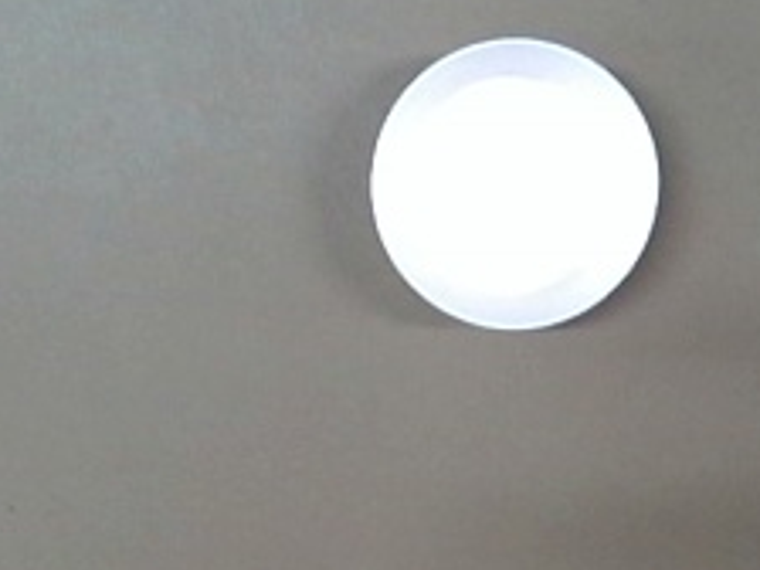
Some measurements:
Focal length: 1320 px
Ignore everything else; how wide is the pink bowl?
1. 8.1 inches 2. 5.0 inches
2.
